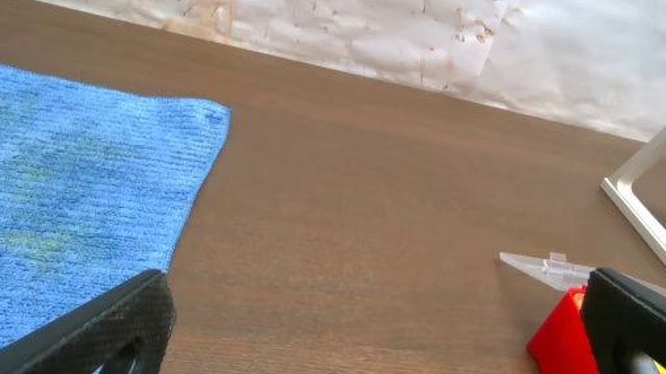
| the blue cloth at pixel <84, 158> distance to camera | 32.5 centimeters |
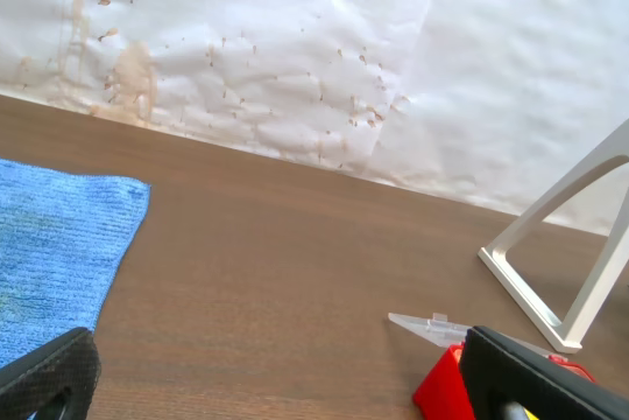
| the blue cloth at pixel <20, 229> distance to camera | 32.5 centimeters |
